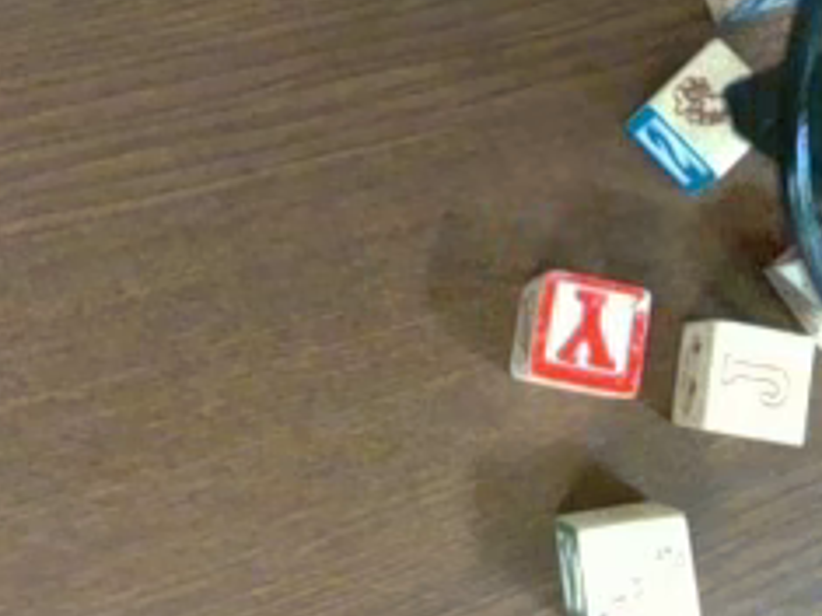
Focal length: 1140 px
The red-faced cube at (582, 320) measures 3 cm across.
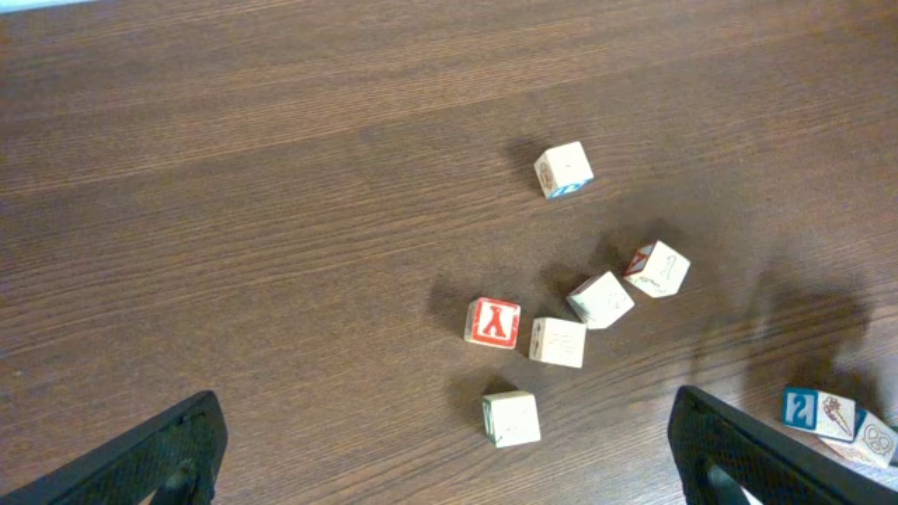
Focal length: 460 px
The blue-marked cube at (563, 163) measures 4 cm across.
